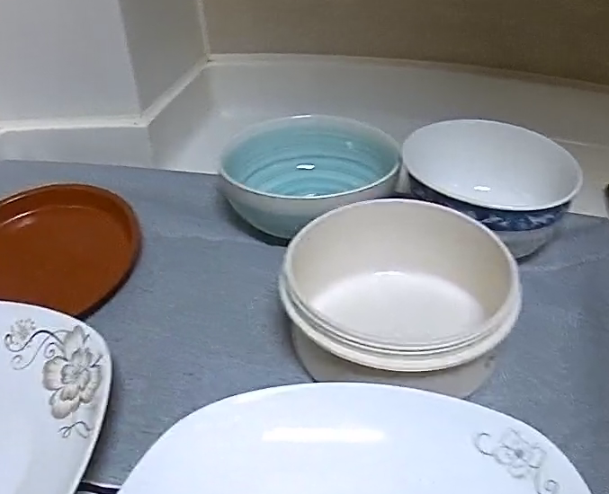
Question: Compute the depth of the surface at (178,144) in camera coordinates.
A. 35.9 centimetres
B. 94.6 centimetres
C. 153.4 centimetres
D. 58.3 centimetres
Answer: D. 58.3 centimetres

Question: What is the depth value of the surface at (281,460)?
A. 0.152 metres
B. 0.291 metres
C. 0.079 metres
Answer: B. 0.291 metres

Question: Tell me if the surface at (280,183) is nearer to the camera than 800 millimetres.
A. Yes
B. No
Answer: A. Yes

